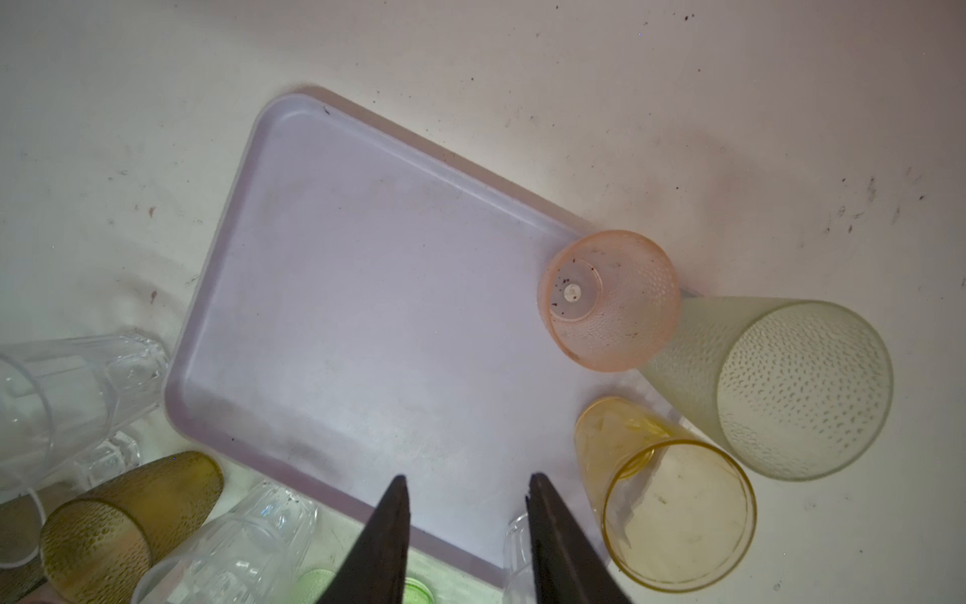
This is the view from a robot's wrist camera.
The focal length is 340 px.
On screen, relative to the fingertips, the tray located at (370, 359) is higher.
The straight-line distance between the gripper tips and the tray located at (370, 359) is 19.3 cm.
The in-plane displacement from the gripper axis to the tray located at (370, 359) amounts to 7.2 cm left and 7.5 cm down.
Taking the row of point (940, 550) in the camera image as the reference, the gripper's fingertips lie above it.
